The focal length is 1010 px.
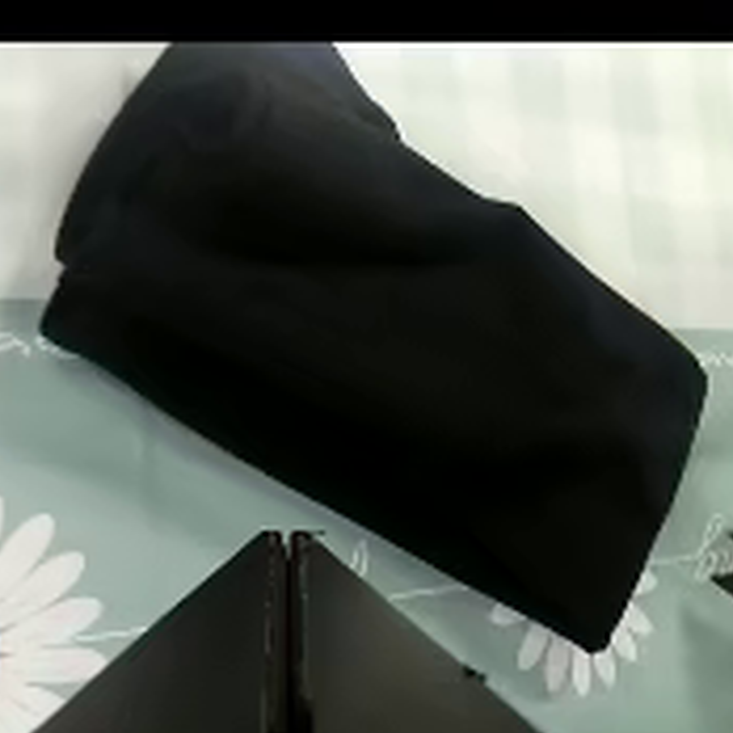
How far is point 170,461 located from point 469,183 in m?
0.222

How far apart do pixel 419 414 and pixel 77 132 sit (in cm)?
18.9

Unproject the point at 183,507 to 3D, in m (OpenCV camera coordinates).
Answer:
(-0.074, 0.057, 0.402)

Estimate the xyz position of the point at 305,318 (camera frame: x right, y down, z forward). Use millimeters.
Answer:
(-26, -21, 436)

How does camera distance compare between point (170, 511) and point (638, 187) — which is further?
point (638, 187)

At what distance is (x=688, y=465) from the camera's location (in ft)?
1.900

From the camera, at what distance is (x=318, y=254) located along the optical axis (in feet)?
1.459

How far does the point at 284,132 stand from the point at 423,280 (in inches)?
3.70

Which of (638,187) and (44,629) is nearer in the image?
(44,629)

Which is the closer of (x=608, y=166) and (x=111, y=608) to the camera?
(x=111, y=608)

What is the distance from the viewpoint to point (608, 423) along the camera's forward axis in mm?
522

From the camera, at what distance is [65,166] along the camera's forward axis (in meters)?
0.402

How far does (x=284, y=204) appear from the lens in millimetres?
432

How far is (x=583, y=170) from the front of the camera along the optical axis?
573 mm

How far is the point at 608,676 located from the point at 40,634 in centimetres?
29.6

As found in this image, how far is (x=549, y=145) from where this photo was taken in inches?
22.11

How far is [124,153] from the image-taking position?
40.9 centimetres

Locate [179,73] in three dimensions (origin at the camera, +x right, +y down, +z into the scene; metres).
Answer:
(-0.079, -0.124, 0.428)

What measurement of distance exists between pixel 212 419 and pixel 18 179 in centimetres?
12.2

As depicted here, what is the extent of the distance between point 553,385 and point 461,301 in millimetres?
67

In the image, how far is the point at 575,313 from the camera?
0.522 m
